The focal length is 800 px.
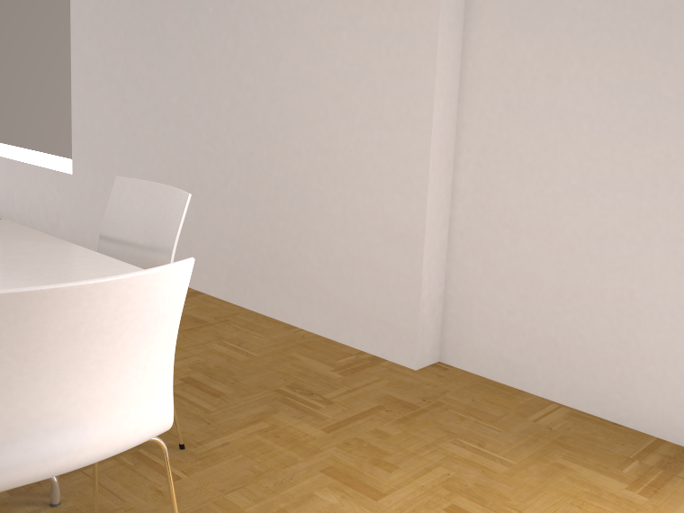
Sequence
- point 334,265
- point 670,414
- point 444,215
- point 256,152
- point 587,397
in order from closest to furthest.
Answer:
point 670,414
point 587,397
point 444,215
point 334,265
point 256,152

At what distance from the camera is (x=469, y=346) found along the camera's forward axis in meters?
3.78

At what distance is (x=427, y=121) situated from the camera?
11.6ft

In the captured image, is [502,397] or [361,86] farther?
[361,86]

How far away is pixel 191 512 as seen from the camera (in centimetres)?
256

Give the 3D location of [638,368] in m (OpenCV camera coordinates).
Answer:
(1.20, 0.45, 3.20)

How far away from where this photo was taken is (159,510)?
101 inches

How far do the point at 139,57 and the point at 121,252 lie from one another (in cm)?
240

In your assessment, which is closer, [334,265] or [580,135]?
[580,135]

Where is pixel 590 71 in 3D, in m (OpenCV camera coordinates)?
(1.01, -0.75, 3.16)

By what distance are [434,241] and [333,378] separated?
2.55 ft

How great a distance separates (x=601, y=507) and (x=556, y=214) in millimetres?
1229

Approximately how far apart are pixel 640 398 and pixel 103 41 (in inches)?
159

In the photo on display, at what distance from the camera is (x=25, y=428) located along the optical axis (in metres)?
1.77

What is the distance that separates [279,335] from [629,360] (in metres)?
1.79

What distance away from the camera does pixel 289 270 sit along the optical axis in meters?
4.33

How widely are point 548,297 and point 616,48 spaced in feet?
3.57

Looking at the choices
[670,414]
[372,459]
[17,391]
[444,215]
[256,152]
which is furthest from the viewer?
[256,152]

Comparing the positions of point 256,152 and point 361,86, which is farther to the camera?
point 256,152

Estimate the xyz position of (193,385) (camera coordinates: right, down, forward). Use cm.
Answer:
(-64, 56, 353)

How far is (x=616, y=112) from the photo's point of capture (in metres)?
3.11

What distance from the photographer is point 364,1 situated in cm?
370

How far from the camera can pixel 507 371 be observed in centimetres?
365
